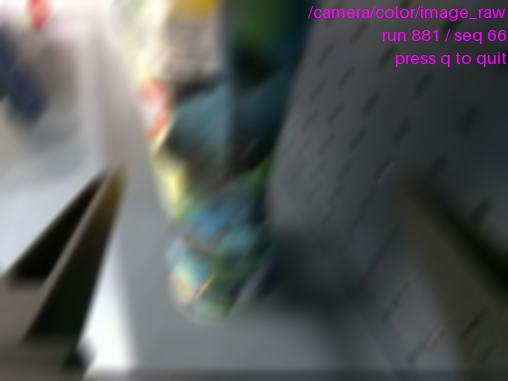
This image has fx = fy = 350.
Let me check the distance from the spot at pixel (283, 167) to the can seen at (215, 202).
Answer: Somewhere around 203 mm.
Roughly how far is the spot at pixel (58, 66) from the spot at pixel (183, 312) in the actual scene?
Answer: About 370 mm, straight-line.
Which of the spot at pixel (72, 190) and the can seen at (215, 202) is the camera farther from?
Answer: The spot at pixel (72, 190) sits farther back.
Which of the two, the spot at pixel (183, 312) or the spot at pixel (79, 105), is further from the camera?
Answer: The spot at pixel (79, 105) is further.
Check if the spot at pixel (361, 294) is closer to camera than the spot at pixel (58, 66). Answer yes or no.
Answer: yes
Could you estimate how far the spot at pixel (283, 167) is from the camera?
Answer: The spot at pixel (283, 167) sits about 327 mm away.
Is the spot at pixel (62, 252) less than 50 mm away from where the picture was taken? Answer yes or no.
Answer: no
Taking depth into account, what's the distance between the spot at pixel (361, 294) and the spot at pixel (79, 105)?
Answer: About 352 mm apart.
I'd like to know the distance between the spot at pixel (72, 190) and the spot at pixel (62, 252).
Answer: It's about 247 mm.
